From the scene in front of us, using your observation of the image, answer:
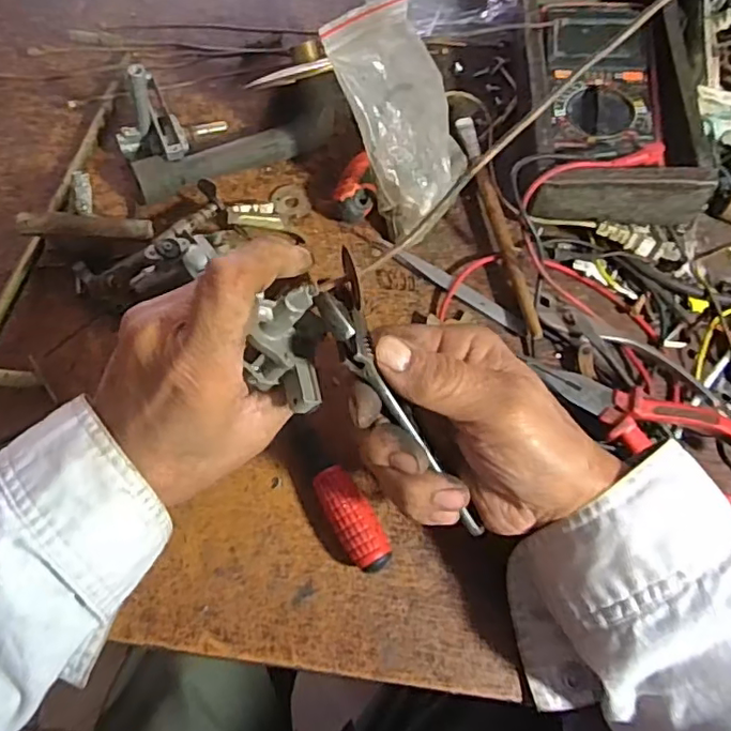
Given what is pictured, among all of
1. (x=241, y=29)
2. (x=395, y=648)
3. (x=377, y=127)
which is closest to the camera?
(x=395, y=648)

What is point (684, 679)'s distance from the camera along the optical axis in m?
0.282

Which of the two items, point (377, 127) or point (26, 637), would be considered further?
point (377, 127)

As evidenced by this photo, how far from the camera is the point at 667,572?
0.274 meters

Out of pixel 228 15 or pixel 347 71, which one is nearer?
pixel 347 71

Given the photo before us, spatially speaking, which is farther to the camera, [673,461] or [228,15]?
[228,15]

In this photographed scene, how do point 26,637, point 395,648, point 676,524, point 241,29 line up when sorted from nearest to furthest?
point 26,637 < point 676,524 < point 395,648 < point 241,29

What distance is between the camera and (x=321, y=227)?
0.419 metres

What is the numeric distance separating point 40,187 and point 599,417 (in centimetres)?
39.1

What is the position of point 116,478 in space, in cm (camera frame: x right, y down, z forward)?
(-10.8, 4.9, 25.7)

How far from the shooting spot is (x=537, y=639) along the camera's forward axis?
1.093 ft

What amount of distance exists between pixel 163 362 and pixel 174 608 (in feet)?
0.498

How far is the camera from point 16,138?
1.344 ft

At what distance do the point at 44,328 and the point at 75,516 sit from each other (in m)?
0.160

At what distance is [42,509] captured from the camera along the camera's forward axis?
0.809ft

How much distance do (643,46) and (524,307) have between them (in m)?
0.223

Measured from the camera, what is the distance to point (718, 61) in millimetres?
478

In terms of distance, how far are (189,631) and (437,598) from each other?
0.132 m

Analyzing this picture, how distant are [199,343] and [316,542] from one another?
0.157m

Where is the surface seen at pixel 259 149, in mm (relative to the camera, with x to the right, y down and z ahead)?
(-74, -149, 412)

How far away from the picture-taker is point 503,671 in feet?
1.085

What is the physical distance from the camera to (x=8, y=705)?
0.860 ft

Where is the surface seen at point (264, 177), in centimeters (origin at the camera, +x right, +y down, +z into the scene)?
(-7.3, -13.5, 42.8)
